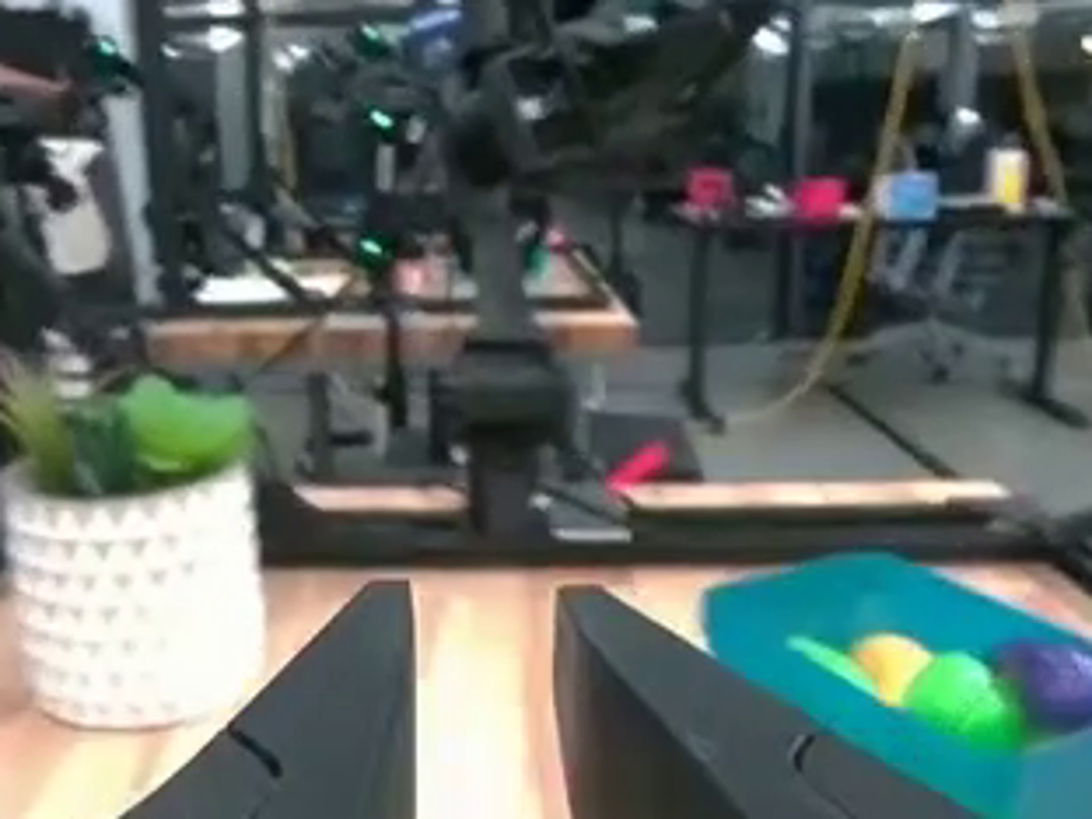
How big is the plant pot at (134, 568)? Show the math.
Physical span: about 12.5 cm
Edge pixels: (15, 598), (260, 598)
Span in pixels = 260 - 15 = 245 px
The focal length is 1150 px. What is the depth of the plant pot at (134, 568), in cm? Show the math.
Depth = focal length * physical span / span in pixels = 1150 * 12.5 / 245 = 58.7 cm
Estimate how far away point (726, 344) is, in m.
5.208
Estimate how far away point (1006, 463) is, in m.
3.854
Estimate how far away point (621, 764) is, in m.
0.085
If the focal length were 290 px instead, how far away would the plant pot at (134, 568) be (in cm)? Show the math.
Depth = focal length * physical span / span in pixels = 290 * 12.5 / 245 = 14.8 cm
